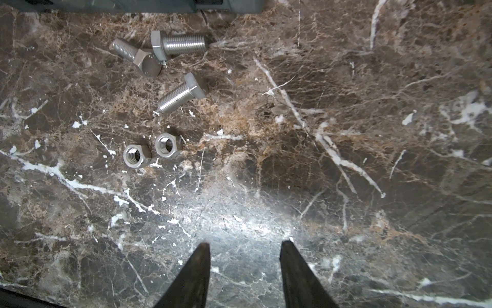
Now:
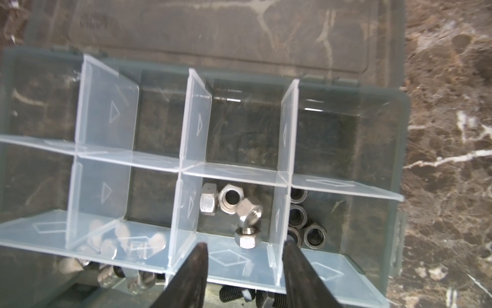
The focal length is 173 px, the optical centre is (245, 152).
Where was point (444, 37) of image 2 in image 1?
out of view
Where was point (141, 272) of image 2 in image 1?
out of view
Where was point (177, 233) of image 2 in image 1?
out of view
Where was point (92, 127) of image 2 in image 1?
out of view
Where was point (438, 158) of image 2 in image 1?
out of view
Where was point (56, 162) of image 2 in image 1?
out of view
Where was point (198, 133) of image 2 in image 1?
out of view
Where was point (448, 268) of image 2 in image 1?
out of view
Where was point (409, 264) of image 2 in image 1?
out of view
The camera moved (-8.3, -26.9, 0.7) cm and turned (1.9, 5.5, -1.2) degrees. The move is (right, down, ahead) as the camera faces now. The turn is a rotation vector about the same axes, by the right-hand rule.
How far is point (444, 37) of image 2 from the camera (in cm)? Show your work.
Match in image 1: out of view, so can't triangulate
Depth ≈ 16.0 cm
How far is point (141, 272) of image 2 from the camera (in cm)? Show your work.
Match in image 1: out of view, so can't triangulate
Depth ≈ 15.6 cm
